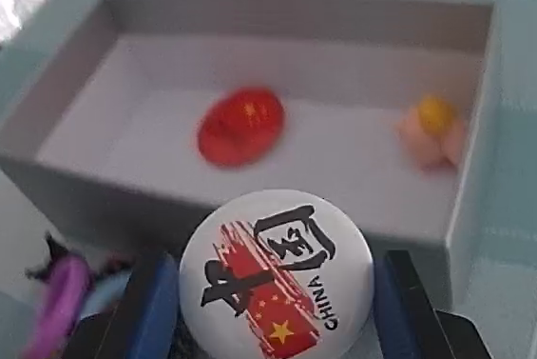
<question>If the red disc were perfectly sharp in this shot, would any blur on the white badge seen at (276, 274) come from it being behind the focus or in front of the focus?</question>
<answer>in front of the focus</answer>
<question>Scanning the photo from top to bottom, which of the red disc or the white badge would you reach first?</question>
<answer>the red disc</answer>
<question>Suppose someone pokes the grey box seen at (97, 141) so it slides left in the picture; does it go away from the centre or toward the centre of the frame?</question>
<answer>away from the centre</answer>
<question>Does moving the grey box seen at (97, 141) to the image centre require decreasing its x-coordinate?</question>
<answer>no</answer>
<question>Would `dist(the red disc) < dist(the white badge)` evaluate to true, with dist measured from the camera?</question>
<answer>no</answer>
